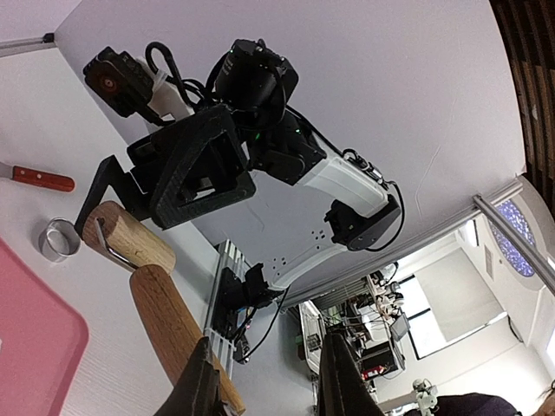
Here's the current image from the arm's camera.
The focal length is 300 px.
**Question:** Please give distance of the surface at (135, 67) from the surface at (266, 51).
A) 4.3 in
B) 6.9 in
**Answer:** A

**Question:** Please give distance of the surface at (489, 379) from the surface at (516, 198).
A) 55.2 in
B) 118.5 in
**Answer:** B

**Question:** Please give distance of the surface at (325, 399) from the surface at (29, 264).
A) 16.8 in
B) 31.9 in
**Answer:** A

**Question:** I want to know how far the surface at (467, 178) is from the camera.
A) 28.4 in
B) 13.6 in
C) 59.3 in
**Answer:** A

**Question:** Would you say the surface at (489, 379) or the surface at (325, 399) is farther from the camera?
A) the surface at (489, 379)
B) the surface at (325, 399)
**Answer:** A

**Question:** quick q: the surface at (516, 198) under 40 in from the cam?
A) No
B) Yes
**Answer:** A

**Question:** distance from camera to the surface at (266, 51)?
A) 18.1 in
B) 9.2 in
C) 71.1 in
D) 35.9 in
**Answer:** B

